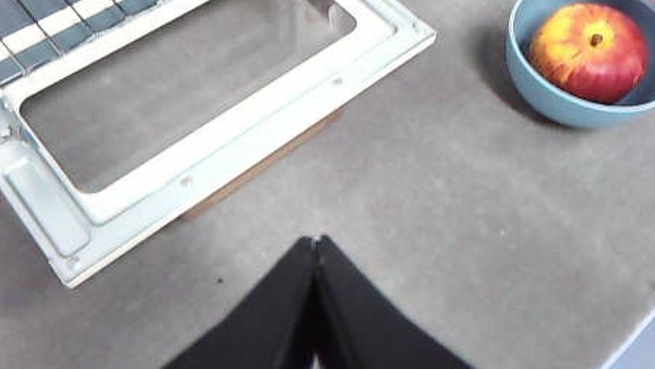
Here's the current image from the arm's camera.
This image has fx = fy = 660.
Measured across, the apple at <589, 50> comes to 7.4 centimeters.
